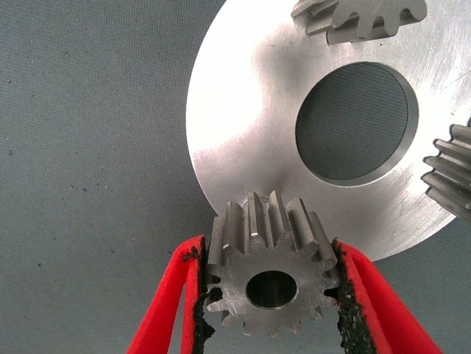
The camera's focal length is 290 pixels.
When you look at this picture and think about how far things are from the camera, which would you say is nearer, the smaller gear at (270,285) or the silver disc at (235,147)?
smaller gear
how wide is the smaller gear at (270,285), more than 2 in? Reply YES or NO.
NO
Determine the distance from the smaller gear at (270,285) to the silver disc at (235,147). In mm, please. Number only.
55
